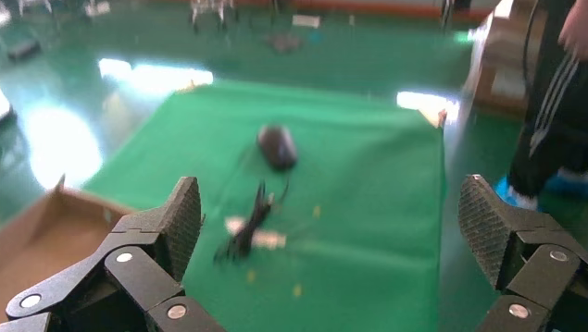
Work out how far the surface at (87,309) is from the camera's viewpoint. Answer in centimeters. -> The camera is 9.6 centimeters from the surface at (87,309).
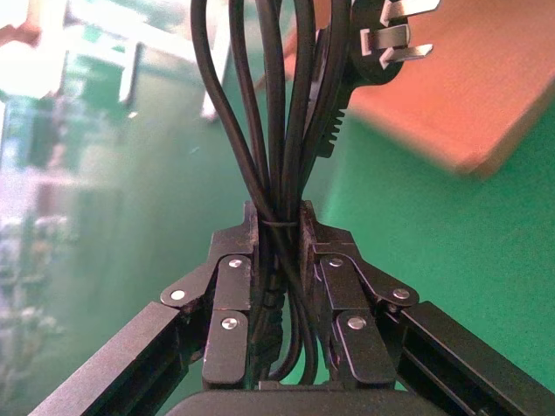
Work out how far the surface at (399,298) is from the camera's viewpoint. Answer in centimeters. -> The camera is 10.6 centimeters from the surface at (399,298).
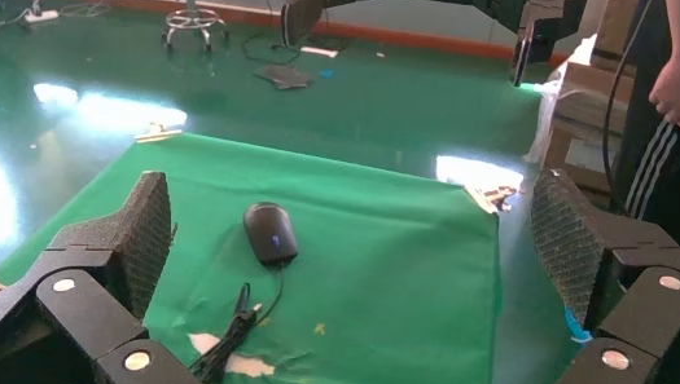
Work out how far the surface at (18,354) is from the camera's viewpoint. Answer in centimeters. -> The camera is 9.6 centimeters from the surface at (18,354).
